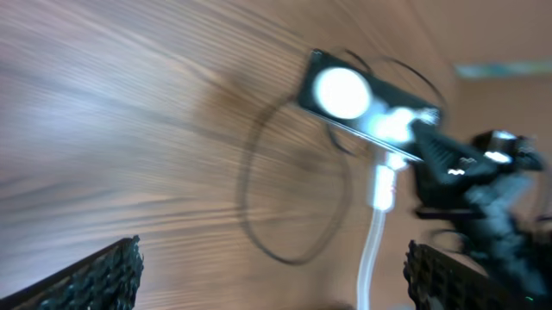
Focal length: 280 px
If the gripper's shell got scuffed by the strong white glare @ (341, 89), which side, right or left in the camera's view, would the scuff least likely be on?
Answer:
left
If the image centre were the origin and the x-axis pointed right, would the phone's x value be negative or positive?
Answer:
positive
